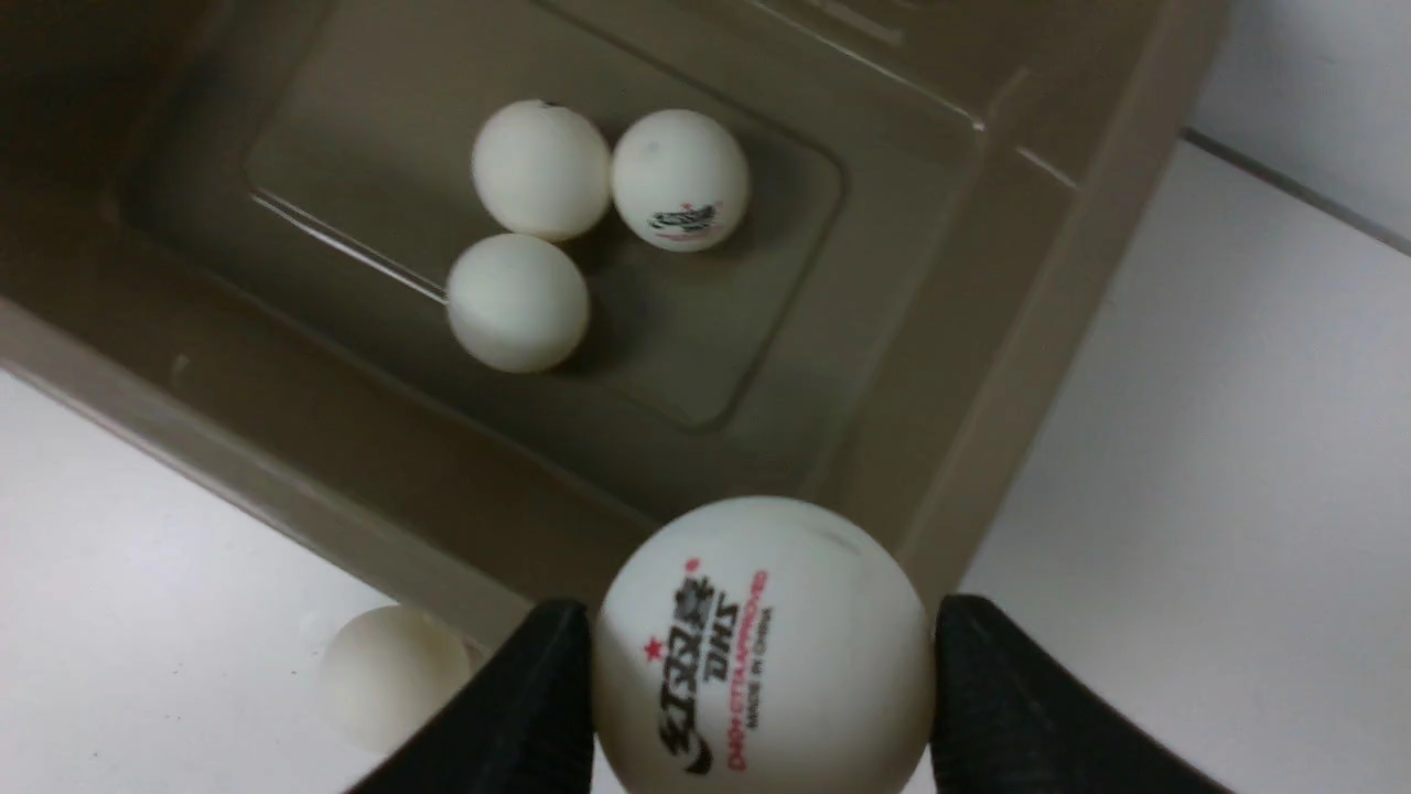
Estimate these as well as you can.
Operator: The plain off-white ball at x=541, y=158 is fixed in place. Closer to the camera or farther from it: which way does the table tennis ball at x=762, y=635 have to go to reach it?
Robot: Farther.
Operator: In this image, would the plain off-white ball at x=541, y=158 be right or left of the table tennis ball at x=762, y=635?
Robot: Left.
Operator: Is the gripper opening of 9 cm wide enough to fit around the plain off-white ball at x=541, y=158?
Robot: Yes.
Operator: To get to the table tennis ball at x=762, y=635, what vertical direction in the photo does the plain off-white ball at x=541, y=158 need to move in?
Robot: Down.
